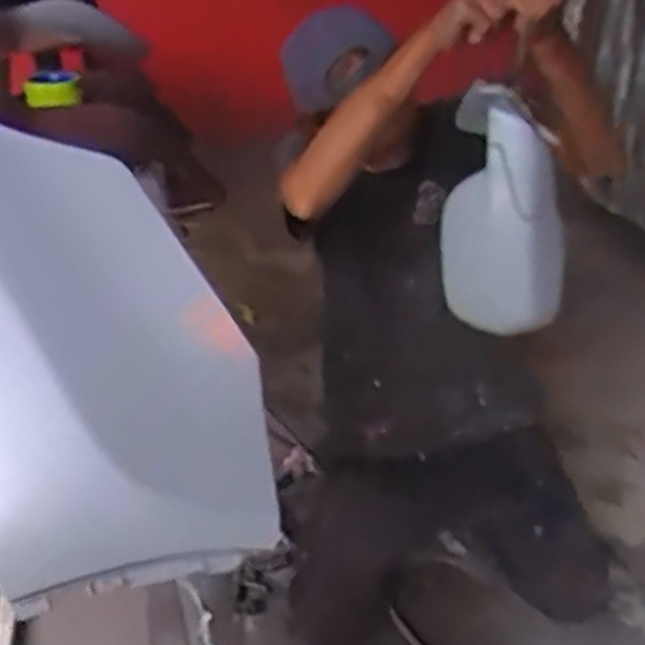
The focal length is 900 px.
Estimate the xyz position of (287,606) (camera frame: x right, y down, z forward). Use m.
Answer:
(-0.064, 0.516, 1.633)

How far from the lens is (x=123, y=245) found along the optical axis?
102.3 cm

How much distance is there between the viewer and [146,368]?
102.0 centimetres

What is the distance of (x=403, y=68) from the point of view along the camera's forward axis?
1196 mm

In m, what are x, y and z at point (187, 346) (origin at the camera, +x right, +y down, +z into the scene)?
(-0.147, 0.027, 0.979)

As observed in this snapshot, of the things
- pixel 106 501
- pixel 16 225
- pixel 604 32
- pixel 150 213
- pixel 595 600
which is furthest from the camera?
pixel 604 32

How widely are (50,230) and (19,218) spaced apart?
50mm

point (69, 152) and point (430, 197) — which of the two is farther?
point (430, 197)

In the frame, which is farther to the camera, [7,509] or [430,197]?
[430,197]

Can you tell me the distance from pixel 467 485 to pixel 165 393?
27.17 inches

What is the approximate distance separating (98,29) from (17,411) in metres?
1.156

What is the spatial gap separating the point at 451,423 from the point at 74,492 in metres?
0.817

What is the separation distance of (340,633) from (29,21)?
1321mm

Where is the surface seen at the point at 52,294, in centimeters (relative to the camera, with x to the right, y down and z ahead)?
(-32.4, -3.4, 108.5)

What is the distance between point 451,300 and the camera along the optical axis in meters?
1.364

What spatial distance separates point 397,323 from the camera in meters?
1.563

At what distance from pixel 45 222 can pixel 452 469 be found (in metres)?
0.800

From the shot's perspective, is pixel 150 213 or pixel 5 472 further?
pixel 150 213

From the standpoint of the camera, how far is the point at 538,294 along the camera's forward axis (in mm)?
1219

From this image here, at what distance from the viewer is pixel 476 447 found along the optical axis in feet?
4.880

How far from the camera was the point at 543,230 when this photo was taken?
1172 millimetres

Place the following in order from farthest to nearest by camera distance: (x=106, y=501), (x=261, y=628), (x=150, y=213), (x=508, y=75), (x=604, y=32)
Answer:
(x=604, y=32), (x=261, y=628), (x=508, y=75), (x=150, y=213), (x=106, y=501)

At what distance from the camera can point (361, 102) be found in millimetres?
1296
